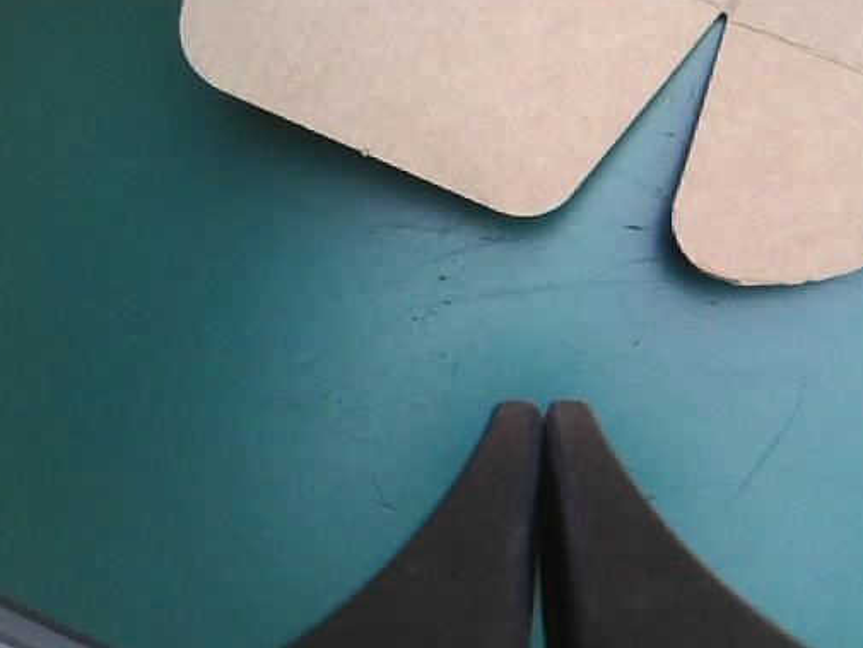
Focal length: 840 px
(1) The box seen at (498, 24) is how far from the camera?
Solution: 28.0 cm.
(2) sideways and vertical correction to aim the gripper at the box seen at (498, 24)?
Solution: 1.3 cm to the left, 4.1 cm up.
